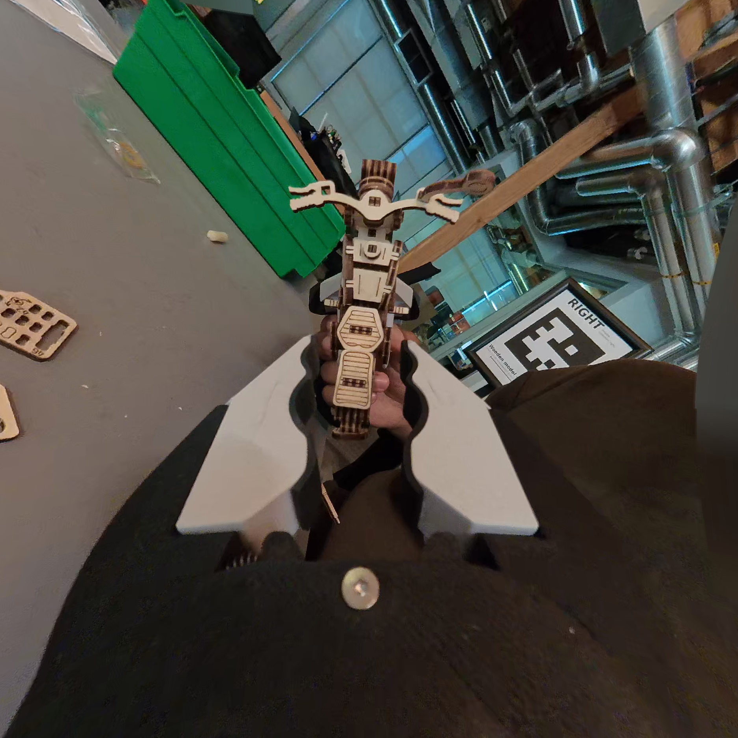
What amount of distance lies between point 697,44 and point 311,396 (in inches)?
144.66

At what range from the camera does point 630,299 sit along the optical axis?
2.700 meters

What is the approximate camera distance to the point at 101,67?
0.326 m

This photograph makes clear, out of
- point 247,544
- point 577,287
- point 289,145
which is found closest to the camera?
point 247,544

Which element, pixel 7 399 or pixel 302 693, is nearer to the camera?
pixel 302 693

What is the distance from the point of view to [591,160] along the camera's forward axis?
2.423 metres

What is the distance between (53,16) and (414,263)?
2632mm

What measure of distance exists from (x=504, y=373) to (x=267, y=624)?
82.1 centimetres

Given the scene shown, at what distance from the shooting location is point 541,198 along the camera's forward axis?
11.567ft

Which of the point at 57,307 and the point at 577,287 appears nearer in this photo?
the point at 57,307

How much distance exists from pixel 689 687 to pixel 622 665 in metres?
0.156

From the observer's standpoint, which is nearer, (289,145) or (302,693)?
(302,693)

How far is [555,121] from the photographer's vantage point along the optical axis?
10.778 feet

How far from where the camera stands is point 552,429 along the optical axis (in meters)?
0.279

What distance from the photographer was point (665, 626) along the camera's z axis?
15.1 centimetres

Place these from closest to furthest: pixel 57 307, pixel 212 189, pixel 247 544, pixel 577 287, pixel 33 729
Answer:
pixel 33 729 → pixel 247 544 → pixel 57 307 → pixel 212 189 → pixel 577 287

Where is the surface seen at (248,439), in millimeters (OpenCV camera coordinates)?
(-31, 18, 81)

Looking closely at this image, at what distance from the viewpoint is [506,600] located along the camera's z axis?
49 mm

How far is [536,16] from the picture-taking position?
3017 mm

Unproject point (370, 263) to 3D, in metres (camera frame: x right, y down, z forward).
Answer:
(0.001, -0.055, 0.165)

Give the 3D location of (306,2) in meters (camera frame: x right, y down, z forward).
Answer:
(-0.906, -5.343, 4.682)

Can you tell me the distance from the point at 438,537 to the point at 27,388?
6.17 inches

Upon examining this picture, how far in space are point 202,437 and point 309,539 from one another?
15.9cm
